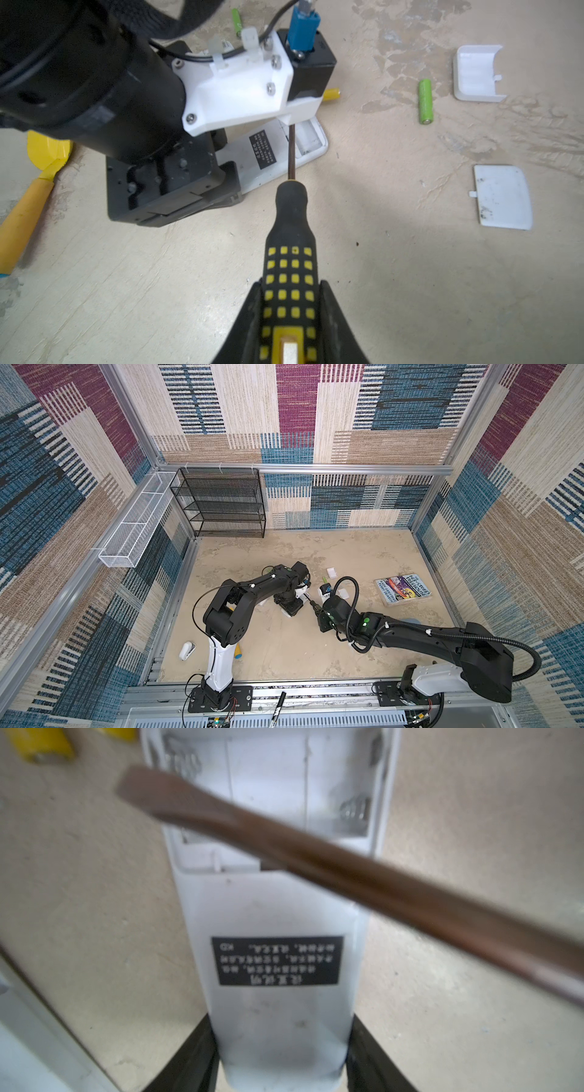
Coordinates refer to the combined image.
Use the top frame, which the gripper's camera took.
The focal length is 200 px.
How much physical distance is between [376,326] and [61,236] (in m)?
0.341

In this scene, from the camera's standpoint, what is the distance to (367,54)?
234 millimetres

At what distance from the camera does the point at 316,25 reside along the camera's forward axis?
0.107 metres

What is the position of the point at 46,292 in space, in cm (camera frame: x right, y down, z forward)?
(-25.8, 11.3, 21.9)

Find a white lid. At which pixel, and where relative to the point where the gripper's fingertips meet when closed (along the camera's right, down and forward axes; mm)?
(477, 75), offset (184, -145, 105)

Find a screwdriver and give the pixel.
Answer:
(291,220)

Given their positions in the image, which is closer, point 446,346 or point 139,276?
point 446,346

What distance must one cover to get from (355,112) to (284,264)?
181 mm

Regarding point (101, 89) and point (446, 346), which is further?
point (446, 346)

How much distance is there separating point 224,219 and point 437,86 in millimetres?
248

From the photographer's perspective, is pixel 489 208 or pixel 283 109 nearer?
pixel 283 109

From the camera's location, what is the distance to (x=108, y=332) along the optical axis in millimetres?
195

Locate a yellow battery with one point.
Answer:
[331,93]

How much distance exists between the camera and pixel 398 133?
7.91 inches

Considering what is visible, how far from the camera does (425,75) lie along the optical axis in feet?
0.701

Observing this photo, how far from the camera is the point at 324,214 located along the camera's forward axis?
190 mm

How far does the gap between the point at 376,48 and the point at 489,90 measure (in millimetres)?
117

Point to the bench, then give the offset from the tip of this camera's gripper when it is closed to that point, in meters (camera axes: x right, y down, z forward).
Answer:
[394, 267], offset (0.088, 0.018, 0.074)

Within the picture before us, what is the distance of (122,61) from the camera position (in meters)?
0.084

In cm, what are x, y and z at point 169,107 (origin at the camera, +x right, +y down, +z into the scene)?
(-6.2, -3.5, 10.7)

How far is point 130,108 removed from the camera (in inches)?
3.58
